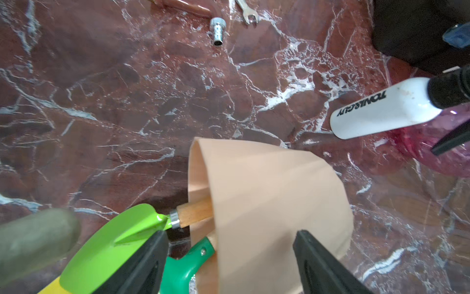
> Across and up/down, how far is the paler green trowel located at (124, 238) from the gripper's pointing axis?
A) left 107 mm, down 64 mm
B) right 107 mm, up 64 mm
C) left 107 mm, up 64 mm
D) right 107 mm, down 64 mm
A
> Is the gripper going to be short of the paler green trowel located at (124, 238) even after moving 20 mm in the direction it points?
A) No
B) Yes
B
